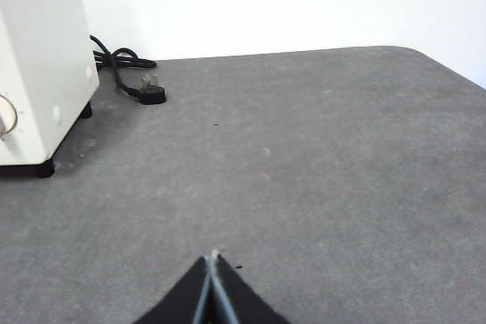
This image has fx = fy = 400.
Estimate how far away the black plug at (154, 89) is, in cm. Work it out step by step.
Physical size ≈ 3.6 cm
Edge pixels: (139, 89), (164, 89)
Size in pixels = 164 - 139 = 25 px
Depth = focal length × physical size / size in pixels = 400 × 3.6 / 25 = 57.6 cm
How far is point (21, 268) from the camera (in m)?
0.300
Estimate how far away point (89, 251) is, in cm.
31.2
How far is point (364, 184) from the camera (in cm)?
37.5
